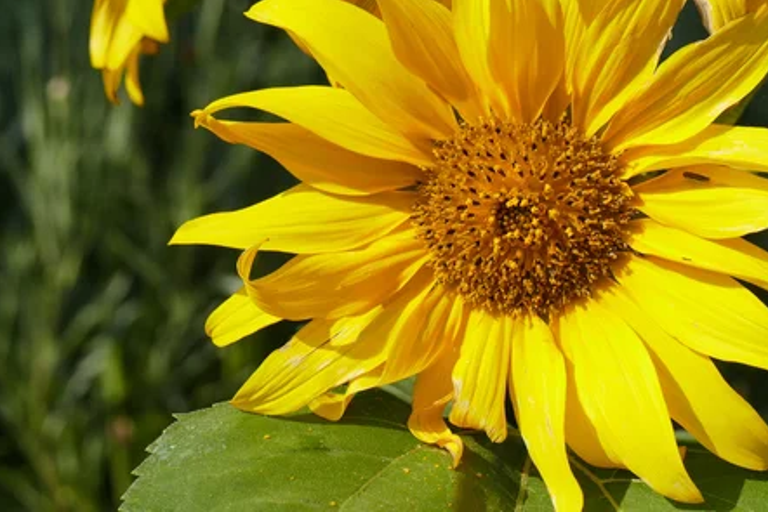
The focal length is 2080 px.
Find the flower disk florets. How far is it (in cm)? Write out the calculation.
Pixel: (523, 216)
Endpoints: (414, 209), (626, 224)
Size in the image = √((626 - 414)² + (224 - 209)²) = 213 px
Physical size ≈ 5.3 cm
Depth = focal length × physical size / size in the image = 2080 × 5.3 / 213 = 51.8 cm
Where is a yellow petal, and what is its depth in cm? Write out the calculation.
Pixel: (301, 223)
Endpoints: (171, 238), (409, 212)
Size in the image = √((409 - 171)² + (238 - 212)²) = 239 px
Physical size ≈ 5.9 cm
Depth = focal length × physical size / size in the image = 2080 × 5.9 / 239 = 51.3 cm
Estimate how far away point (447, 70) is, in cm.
51.1
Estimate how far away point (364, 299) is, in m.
0.513
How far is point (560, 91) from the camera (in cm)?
51.6
